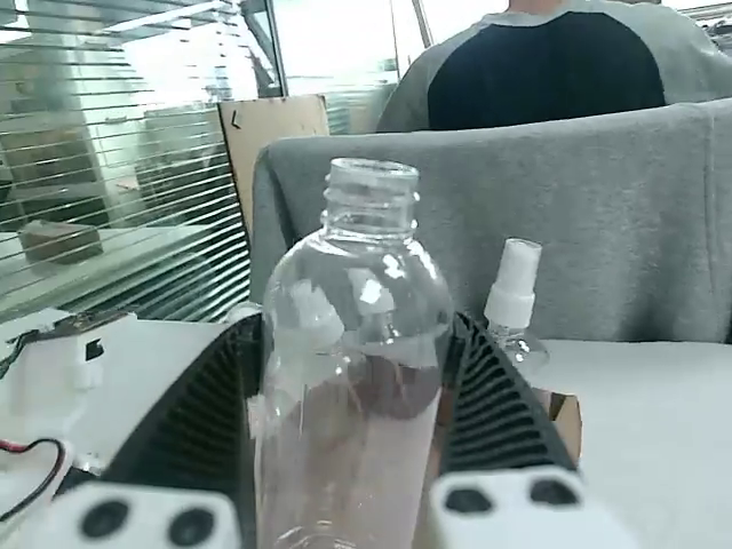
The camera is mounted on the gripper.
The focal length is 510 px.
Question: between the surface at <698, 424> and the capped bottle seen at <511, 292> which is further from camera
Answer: The farther one is the surface at <698, 424>.

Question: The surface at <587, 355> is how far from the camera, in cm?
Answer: The camera is 46.5 cm from the surface at <587, 355>.

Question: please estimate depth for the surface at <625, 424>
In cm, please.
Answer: It's 36.9 cm away.

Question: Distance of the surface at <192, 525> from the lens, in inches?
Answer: Depth: 2.7 in.

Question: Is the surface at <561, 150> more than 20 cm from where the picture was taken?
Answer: yes

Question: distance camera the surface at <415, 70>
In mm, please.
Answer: 694 mm or so.

